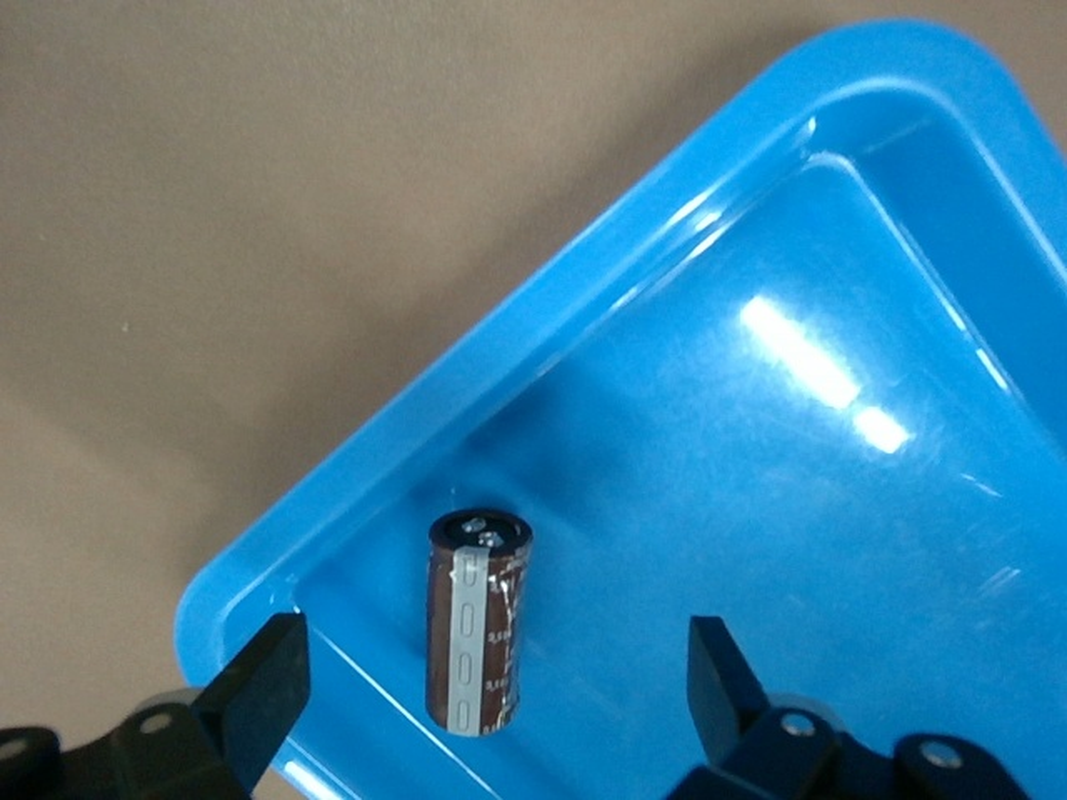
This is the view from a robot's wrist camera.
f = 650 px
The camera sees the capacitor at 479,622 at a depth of 18 centimetres.
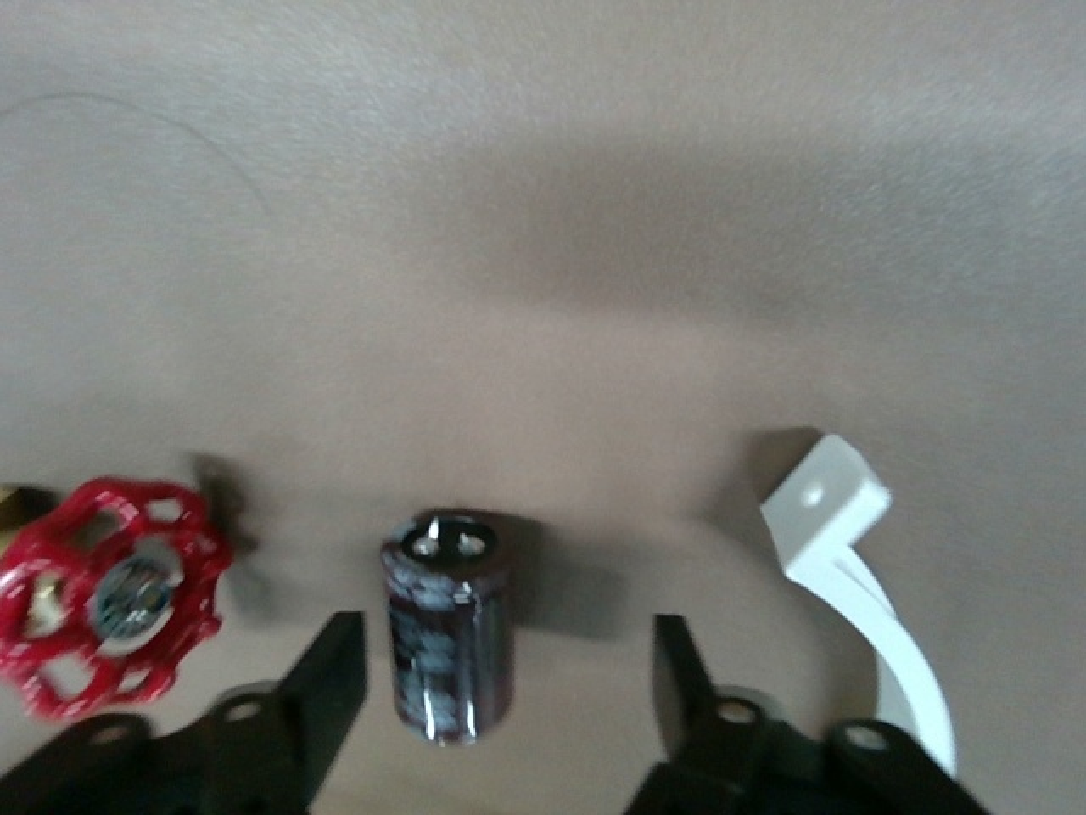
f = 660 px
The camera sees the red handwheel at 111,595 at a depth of 13 centimetres.
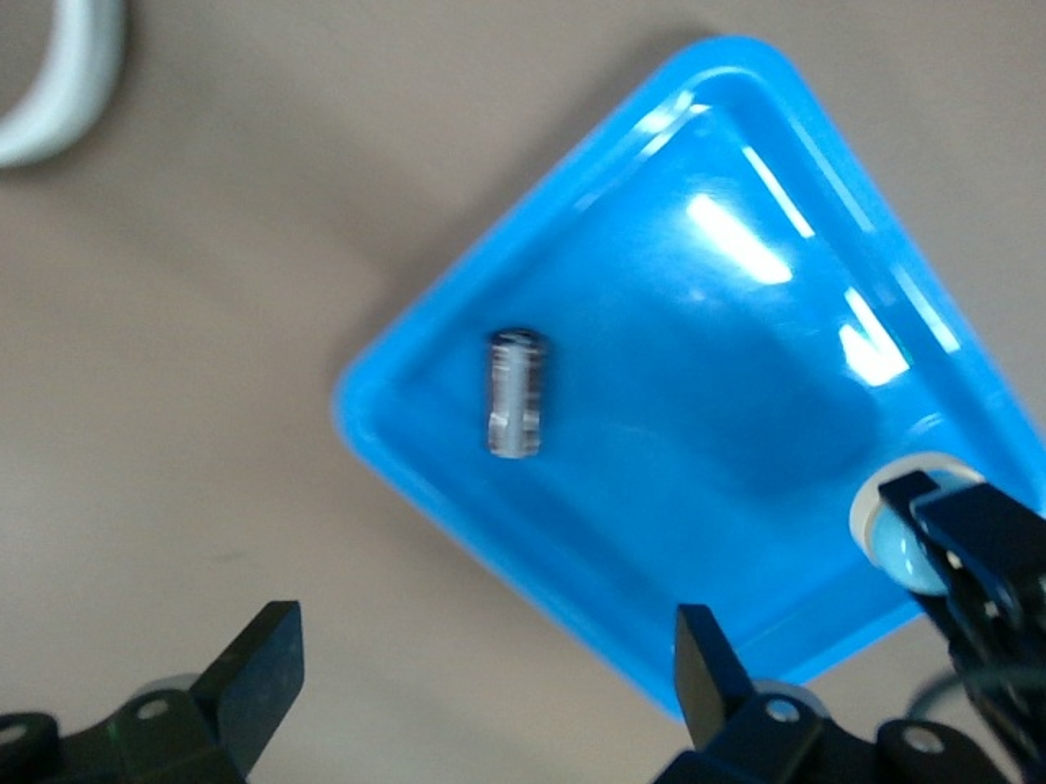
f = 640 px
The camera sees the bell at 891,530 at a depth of 27 centimetres.
